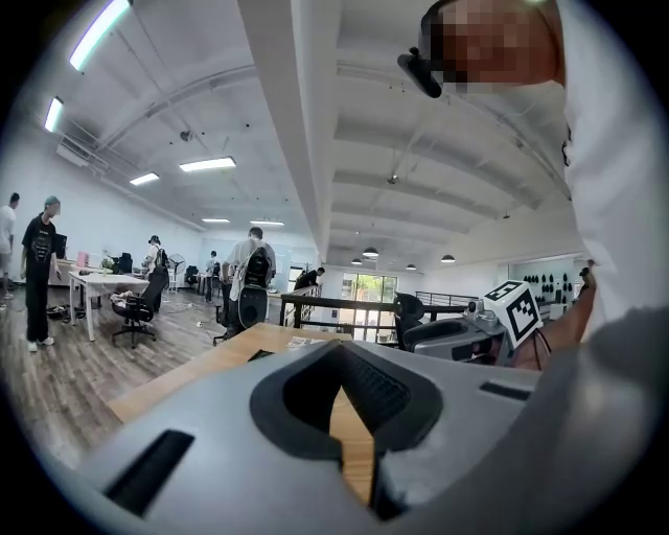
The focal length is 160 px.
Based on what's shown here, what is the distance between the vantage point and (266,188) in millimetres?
4261

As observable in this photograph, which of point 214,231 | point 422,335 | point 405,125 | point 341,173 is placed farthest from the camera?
point 214,231

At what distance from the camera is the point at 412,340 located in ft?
0.706

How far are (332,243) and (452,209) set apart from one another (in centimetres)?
428.5

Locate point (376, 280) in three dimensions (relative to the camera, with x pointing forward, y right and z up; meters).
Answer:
(5.757, 1.506, -0.581)

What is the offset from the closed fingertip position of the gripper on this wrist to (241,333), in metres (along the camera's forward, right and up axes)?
(0.828, -0.655, -0.420)

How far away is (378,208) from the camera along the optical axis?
16.293ft

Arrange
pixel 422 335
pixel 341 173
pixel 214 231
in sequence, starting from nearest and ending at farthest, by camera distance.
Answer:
pixel 422 335 < pixel 341 173 < pixel 214 231

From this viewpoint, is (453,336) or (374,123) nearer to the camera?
(453,336)

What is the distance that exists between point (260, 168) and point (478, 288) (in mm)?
7970

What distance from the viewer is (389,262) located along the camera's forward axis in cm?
587.7

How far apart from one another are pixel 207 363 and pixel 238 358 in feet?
0.493

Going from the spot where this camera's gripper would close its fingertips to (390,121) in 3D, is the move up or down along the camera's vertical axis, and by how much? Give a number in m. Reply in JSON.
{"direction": "up", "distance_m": 2.389}

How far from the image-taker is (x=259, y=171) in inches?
135.83

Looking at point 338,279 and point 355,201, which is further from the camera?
point 338,279

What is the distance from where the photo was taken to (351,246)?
19.432 ft

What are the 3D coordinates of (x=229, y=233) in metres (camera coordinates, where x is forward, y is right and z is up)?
(5.525, -4.256, 1.256)

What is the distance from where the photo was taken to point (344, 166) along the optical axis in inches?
131.30

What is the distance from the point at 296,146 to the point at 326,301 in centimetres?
132.9

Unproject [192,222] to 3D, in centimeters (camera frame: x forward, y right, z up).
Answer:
(465.8, -544.4, 163.5)

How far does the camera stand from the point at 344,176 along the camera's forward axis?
3.622 metres

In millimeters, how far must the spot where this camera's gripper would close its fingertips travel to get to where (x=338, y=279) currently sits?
5571

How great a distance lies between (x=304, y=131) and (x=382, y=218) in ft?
16.123

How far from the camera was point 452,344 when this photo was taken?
0.159 metres

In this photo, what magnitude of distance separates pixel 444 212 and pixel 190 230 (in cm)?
932.0

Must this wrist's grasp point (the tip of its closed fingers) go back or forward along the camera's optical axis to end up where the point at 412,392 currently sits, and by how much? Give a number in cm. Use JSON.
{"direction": "back", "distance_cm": 6.2}

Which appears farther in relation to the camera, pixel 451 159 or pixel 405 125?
pixel 451 159
